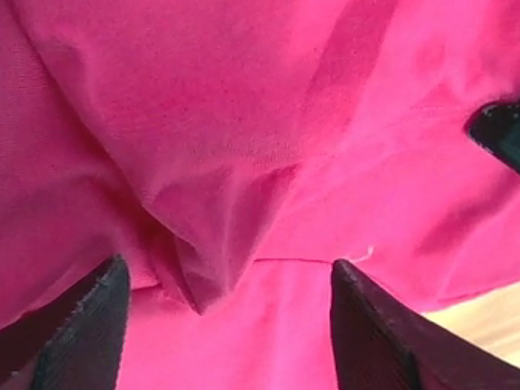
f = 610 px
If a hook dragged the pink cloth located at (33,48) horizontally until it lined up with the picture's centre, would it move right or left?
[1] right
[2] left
1
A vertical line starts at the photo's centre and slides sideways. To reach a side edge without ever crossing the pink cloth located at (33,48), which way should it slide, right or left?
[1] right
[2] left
1
